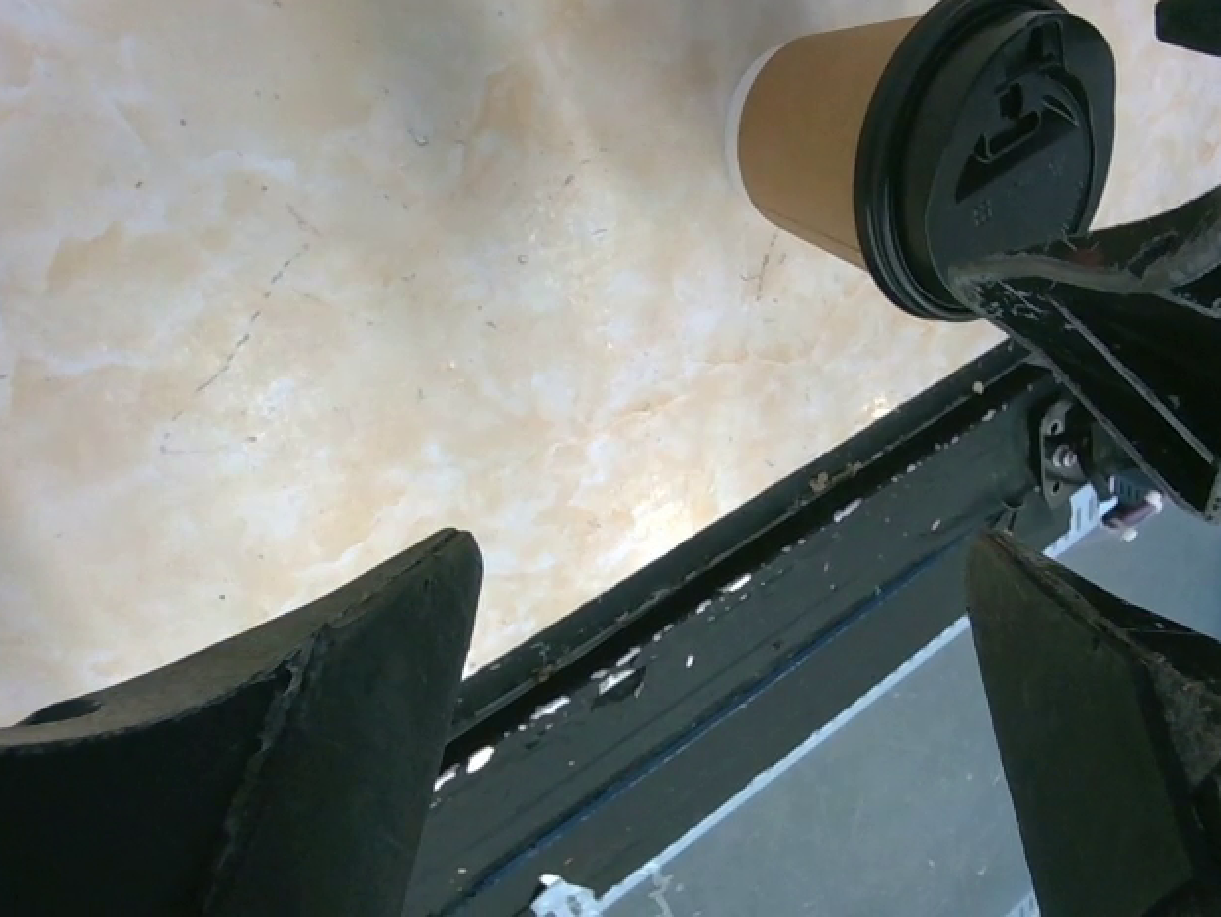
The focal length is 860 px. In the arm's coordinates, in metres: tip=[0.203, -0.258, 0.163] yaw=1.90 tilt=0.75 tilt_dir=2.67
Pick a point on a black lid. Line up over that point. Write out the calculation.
Black lid: at (986, 127)
Going straight down, the gripper lands at: (450, 355)
Offset right in the image ≈ 0.112 m
Offset up in the image ≈ 0.068 m
Image right, in the arm's axes = (cos(yaw), sin(yaw)) = (cos(1.90), sin(1.90)) = (-0.323, 0.946)
Image up, in the arm's axes = (-sin(yaw), cos(yaw)) = (-0.946, -0.323)
Move = offset right * image right + offset up * image up = 0.112 * (-0.323, 0.946) + 0.068 * (-0.946, -0.323) = (-0.101, 0.084) m
New position = tip + move = (0.203, -0.258) + (-0.101, 0.084) = (0.102, -0.174) m
Distance to move = sqrt((-0.101)^2 + 0.084^2) = 0.131 m
Already lined up (within 0.02 m)? 0.131 >= 0.02, so no
